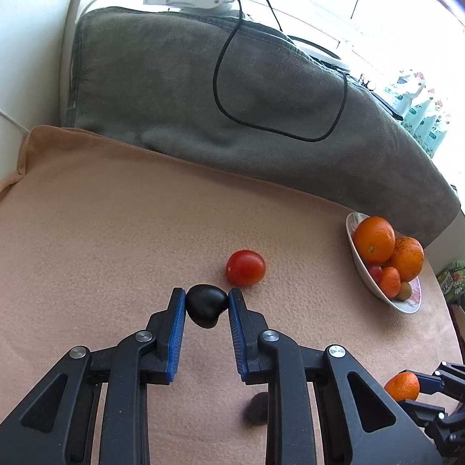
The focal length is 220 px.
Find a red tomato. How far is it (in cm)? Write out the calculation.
Position in the image: (246, 265)
Endpoints: (225, 268), (265, 268)
Span in pixels = 265 - 225 = 40 px
Physical span: about 3.3 cm
Distance = focal length * physical span / span in pixels = 220 * 3.3 / 40 = 18.1 cm
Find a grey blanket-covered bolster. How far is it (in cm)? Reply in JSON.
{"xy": [142, 70], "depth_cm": 19.0}
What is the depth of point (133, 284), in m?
0.154
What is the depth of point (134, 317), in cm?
13.8
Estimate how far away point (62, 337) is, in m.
0.111
